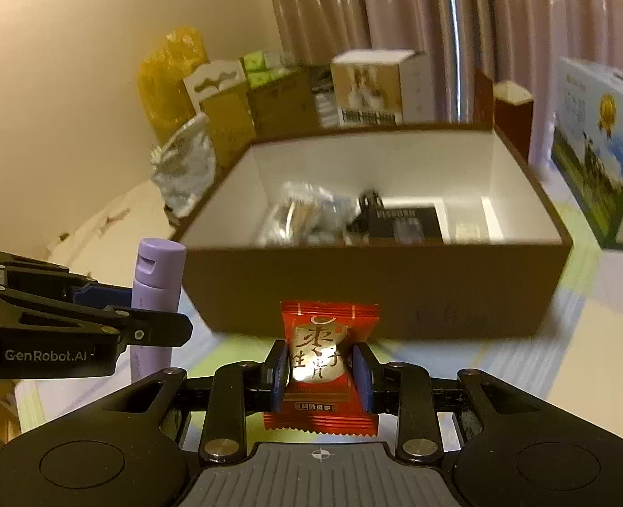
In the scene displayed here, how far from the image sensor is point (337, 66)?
1.711 feet

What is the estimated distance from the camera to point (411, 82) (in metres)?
0.497

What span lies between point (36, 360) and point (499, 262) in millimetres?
271

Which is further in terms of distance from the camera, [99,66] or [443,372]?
[99,66]

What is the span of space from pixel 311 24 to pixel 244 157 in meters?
1.574

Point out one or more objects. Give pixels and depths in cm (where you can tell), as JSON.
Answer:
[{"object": "red candy wrapper", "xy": [326, 363], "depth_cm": 12.5}, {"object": "cream wall", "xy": [58, 69]}]

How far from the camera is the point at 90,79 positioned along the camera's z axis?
3.781 feet

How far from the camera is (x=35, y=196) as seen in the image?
3.851ft

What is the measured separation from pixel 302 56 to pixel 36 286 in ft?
6.426

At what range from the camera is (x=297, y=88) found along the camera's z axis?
49.59 inches

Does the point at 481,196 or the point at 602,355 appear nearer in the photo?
the point at 602,355

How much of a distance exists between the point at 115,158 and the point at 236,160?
1369 mm

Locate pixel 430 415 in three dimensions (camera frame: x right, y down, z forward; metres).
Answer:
(0.027, 0.036, 0.066)

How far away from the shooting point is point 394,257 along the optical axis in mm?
235

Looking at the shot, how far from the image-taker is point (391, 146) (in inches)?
16.76

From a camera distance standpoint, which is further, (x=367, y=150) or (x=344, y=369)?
(x=367, y=150)

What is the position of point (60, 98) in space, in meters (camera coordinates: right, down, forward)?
(-1.129, -0.709, 1.085)

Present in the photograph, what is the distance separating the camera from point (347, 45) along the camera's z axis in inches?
55.57
